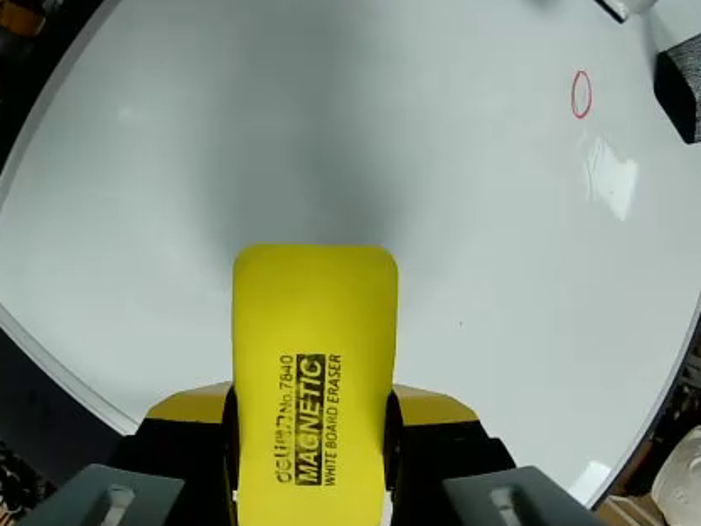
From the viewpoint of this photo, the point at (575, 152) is 196 mm away.
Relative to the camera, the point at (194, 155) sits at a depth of 170 mm.
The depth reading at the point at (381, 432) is 90 mm.
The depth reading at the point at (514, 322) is 201 mm.
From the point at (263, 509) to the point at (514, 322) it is 174 mm.
